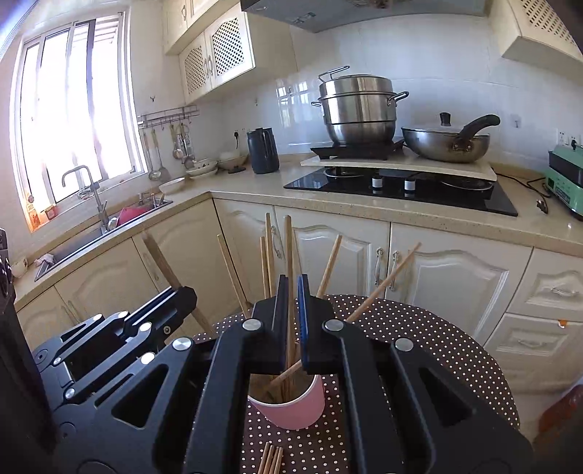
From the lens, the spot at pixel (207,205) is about 101.7 centimeters away.
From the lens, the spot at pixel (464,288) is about 45.8 centimeters away.
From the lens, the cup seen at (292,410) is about 15.7 centimeters away.
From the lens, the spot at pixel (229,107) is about 149.2 centimeters away.
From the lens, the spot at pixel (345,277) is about 72.2 centimeters away.
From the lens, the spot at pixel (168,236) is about 87.8 centimeters away.
